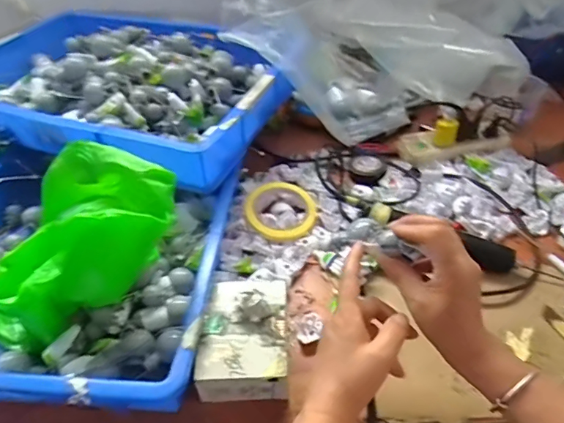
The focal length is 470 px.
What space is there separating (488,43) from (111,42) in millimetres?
617

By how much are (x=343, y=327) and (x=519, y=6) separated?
69.6 cm

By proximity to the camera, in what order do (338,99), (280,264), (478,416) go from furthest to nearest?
(338,99) > (280,264) > (478,416)

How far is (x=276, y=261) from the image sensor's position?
615 millimetres

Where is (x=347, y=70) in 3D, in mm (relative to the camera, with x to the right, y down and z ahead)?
(117, -251, 831)

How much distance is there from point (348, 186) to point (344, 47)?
28.8 cm

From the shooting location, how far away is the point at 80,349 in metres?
0.532

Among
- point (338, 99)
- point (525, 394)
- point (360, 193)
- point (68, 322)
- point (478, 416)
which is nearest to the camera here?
point (525, 394)

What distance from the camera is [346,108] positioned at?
80.7cm

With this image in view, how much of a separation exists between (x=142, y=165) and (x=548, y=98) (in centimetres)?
71.6

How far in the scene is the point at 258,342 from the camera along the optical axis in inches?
19.26

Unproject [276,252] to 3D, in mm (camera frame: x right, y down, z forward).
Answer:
(-7, 55, 622)

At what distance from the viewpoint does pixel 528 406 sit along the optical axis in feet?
1.235

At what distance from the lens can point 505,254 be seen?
0.594 m

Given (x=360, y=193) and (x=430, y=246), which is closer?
(x=430, y=246)

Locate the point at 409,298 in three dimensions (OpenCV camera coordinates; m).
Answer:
(0.113, 0.077, 0.414)

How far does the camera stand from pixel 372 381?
0.374 m

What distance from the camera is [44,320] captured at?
0.513 m

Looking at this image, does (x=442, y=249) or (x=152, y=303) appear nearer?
(x=442, y=249)

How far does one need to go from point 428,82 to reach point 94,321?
0.607 m

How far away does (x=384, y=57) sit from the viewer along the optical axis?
794 mm

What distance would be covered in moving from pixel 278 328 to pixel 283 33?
1.593 feet

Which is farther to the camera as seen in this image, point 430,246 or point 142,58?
point 142,58
